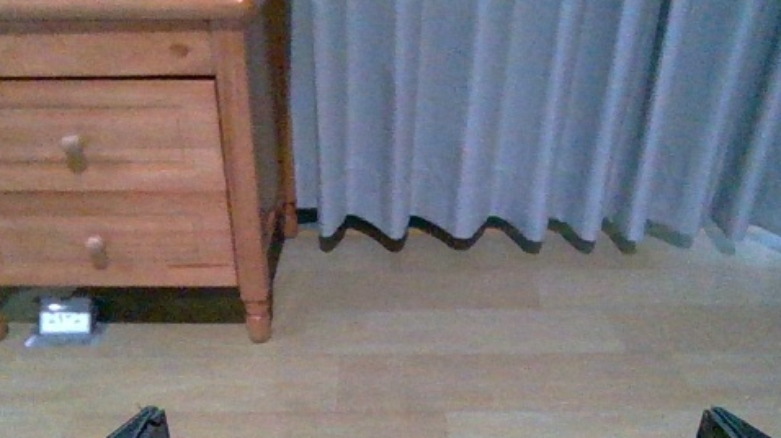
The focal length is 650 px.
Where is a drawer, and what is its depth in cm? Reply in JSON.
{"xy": [72, 136], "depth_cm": 80.9}
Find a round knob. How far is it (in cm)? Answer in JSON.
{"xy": [93, 245], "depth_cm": 87.8}
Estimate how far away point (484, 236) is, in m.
1.332
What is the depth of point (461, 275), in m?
1.209
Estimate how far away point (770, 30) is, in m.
0.945
